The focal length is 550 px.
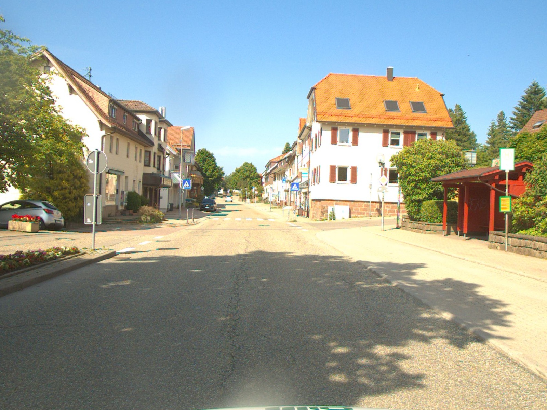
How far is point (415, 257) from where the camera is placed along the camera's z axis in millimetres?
15326

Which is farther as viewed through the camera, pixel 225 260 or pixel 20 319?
pixel 225 260

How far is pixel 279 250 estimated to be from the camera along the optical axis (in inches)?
674

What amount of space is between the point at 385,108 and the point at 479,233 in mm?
20154

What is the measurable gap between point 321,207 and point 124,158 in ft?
51.0

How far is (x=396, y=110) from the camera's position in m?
44.1

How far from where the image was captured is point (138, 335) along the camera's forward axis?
20.9 feet

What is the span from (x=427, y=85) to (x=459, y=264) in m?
35.9

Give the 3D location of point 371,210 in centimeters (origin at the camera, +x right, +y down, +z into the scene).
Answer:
(770, 40, 4329)

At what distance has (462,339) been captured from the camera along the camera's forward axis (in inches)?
251

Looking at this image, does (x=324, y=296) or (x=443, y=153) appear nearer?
(x=324, y=296)

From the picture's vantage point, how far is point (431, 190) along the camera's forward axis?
89.4ft

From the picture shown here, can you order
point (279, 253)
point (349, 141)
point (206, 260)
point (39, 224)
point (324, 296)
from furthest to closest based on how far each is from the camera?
point (349, 141) > point (39, 224) > point (279, 253) > point (206, 260) > point (324, 296)

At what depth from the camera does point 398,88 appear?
153 ft

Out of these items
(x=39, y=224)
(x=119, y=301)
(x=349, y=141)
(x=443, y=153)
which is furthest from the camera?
(x=349, y=141)

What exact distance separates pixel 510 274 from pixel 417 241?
29.8ft

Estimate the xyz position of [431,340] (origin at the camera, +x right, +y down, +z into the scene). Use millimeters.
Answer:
(1818, 1486, 6335)

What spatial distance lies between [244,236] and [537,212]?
1169 cm

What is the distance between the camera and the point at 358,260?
1463cm

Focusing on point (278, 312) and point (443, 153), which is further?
point (443, 153)

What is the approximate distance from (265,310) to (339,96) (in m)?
39.2

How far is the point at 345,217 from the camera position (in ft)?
139

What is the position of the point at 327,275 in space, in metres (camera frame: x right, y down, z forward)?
(1.13, 1.42, 11.60)
